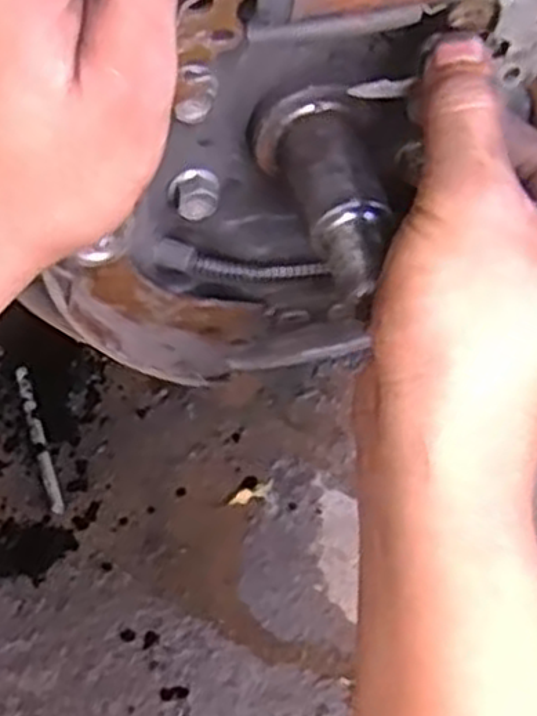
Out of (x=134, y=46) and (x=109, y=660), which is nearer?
(x=134, y=46)

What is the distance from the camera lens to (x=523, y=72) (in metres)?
0.298

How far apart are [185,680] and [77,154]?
572 mm

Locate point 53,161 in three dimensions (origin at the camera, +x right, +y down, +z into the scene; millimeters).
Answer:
(-50, -46, 222)

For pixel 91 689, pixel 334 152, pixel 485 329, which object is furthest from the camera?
pixel 91 689

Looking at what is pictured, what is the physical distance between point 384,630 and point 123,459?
577 mm

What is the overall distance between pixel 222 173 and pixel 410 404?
0.132 metres

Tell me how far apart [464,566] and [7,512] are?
61.2cm

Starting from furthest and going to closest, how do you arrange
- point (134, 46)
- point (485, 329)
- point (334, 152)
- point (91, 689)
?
point (91, 689) → point (334, 152) → point (485, 329) → point (134, 46)

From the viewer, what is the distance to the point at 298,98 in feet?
1.030

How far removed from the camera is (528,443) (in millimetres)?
251

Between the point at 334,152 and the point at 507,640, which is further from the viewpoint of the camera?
the point at 334,152

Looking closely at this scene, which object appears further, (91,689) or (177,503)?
(177,503)

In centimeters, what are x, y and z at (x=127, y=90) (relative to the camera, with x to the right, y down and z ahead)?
(-3.2, -6.1, 21.8)

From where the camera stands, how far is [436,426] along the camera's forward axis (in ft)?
0.807

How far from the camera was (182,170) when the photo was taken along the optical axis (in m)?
0.336

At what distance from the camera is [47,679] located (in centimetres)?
71.3

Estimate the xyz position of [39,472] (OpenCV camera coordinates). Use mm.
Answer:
(-193, 96, 802)

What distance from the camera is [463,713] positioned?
0.236 metres

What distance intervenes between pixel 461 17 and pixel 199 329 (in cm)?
15.0

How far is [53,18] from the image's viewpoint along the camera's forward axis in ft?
0.697

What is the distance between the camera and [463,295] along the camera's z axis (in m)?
0.245
